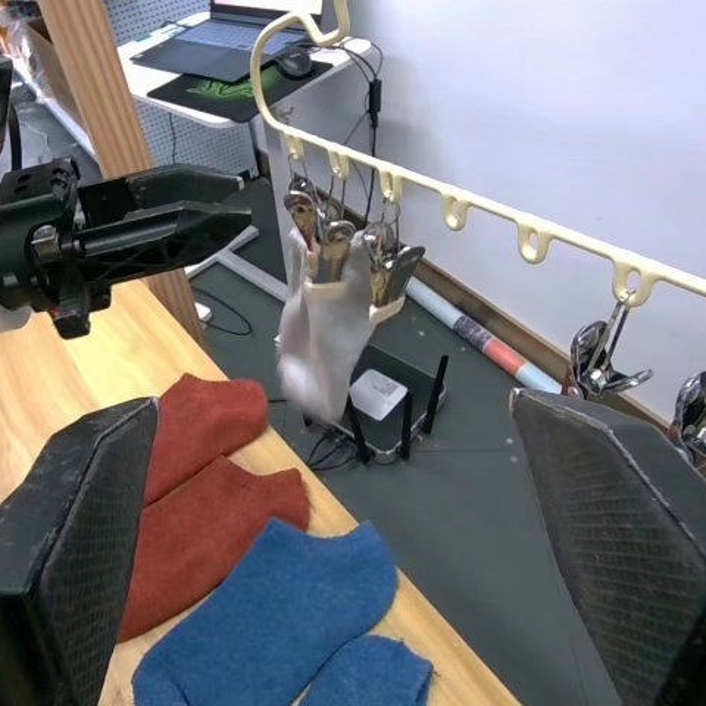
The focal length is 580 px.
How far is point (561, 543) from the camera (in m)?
0.09
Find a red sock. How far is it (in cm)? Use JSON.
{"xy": [196, 533], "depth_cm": 39.1}
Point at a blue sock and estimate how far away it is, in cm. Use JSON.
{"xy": [302, 594], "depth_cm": 35.2}
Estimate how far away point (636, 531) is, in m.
0.07
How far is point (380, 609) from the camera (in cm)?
34.6
